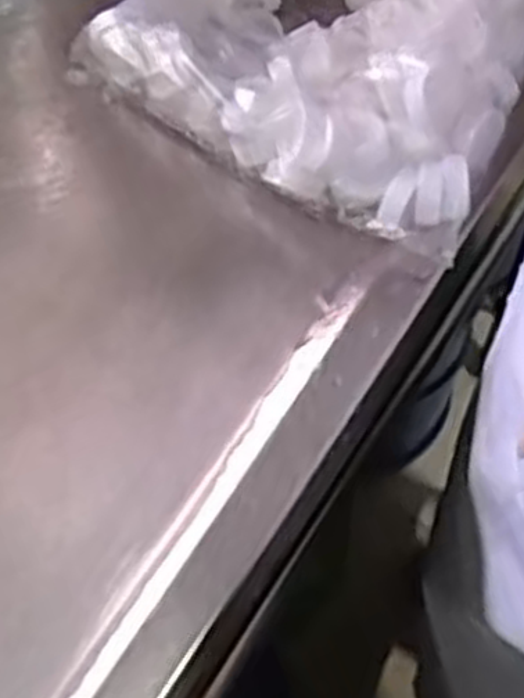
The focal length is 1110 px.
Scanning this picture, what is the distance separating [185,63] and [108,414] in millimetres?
185

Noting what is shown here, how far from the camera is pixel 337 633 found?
1333 millimetres

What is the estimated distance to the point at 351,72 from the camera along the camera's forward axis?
0.55 m

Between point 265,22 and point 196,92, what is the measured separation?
91 mm

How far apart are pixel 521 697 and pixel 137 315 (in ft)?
0.94

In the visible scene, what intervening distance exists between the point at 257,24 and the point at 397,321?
20.7 cm

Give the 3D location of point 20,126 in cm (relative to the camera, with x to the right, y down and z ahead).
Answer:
(-12.8, -11.8, 59.0)

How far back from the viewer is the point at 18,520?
487mm

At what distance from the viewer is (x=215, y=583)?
1.531 feet

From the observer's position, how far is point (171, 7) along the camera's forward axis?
590 millimetres

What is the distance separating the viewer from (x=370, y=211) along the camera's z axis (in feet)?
1.78

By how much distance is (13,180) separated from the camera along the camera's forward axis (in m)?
0.57

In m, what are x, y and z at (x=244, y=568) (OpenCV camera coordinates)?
(-0.007, 0.094, 0.472)

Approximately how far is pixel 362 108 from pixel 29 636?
11.22 inches

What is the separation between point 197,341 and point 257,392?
0.133 ft

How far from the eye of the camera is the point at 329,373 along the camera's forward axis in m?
0.51

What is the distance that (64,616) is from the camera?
46.8 centimetres

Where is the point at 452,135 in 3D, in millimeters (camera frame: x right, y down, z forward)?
(95, -106, 550)
